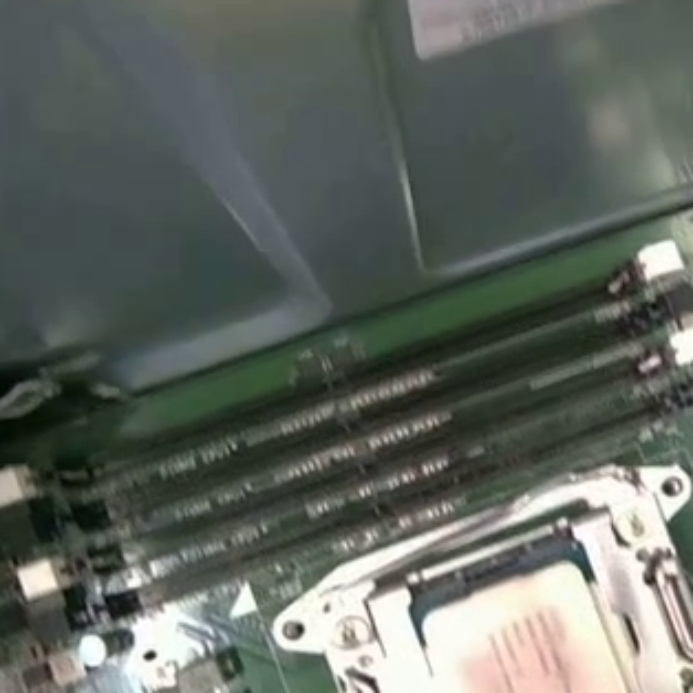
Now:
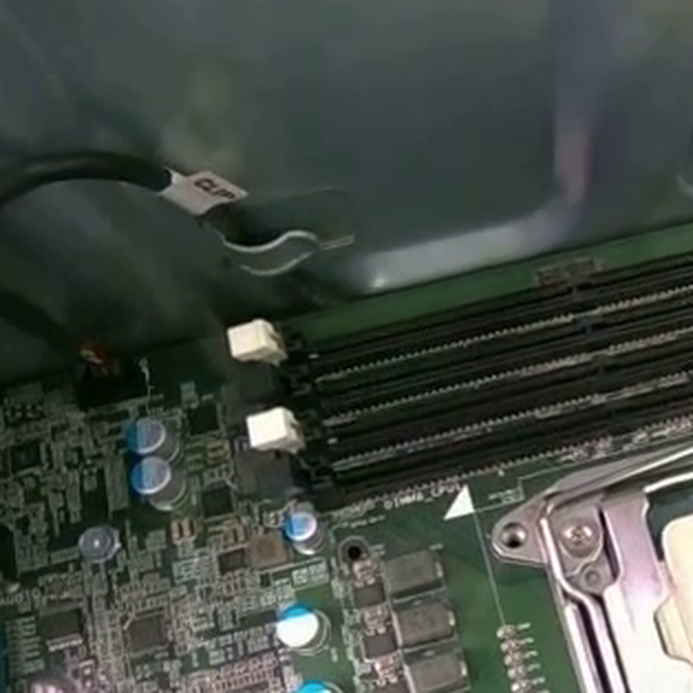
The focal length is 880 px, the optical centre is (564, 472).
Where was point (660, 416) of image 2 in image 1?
[424, 500]
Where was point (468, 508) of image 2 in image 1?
[251, 606]
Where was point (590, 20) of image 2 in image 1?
[271, 221]
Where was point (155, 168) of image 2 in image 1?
out of view
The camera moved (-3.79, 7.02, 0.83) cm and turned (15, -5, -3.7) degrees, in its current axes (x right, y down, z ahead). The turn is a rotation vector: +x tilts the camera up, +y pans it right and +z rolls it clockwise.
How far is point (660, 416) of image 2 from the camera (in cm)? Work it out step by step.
Match in image 1: (424, 500)
Lens distortion: small
Corrected for the turn = (424, 500) rotated by (-15, 5, 3.7) degrees = (489, 729)
Disparity in y = 729 - 416 = 313 px
Pixels from centre = 729 - 472 = 257 px
Depth = (focal length * move down - pixels from centre * move ahead) / disparity = (880 * 7.02 - 257 * 0.83) / 313 = (6177.6 - 213.31) / 313 = 5964.29 / 313 = 19.1 cm
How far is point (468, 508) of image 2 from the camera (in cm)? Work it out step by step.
Match in image 1: (251, 606)
Lens distortion: small
Corrected for the turn = (251, 606) rotated by (-15, 5, 3.7) degrees = (300, 830)
Disparity in y = 830 - 508 = 322 px
Pixels from centre = 830 - 472 = 358 px
Depth = (focal length * move down - pixels from centre * move ahead) / disparity = (880 * 7.02 - 358 * 0.83) / 322 = (6177.6 - 297.14) / 322 = 5880.46 / 322 = 18.3 cm
